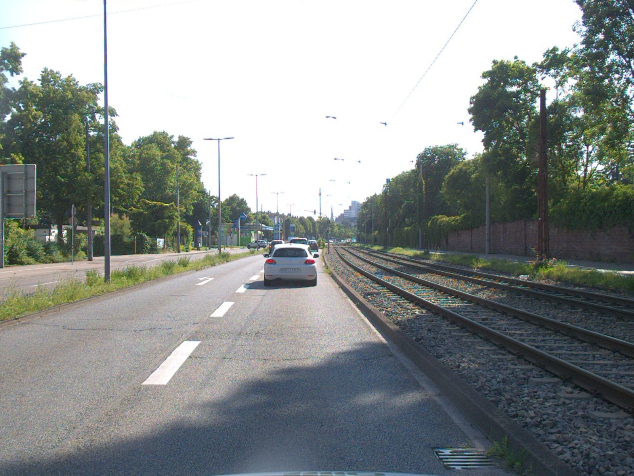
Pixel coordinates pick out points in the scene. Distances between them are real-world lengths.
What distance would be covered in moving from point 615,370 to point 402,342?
2889 millimetres

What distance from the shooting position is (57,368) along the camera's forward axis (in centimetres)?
766

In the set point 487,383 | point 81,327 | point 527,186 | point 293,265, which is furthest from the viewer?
point 527,186

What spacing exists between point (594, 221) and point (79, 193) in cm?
3597

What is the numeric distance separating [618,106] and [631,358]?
22372 mm

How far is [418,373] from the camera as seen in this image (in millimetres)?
7738

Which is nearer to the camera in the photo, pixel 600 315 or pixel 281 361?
pixel 281 361

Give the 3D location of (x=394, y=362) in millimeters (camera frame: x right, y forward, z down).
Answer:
(992, 8298, 1528)

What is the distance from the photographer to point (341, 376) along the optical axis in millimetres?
7427

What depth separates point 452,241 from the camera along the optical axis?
218 ft

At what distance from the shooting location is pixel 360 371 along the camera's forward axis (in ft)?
25.5

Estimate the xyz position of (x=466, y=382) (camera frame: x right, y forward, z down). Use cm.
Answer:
(151, 648, 138)

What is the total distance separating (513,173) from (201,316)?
3570 centimetres

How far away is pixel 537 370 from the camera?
7.04 m

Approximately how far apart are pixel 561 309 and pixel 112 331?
8796 millimetres

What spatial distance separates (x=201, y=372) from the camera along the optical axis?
7.52 metres

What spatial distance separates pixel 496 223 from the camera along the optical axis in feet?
172

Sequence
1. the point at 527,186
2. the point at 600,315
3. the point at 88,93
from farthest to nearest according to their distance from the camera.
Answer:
the point at 88,93 > the point at 527,186 > the point at 600,315

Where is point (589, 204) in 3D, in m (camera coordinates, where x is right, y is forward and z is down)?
(13.73, 32.68, -1.59)

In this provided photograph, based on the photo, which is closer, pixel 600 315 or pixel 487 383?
pixel 487 383

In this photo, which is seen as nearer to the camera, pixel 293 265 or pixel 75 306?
pixel 75 306

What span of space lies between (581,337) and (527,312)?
11.5ft

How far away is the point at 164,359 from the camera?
8.28m
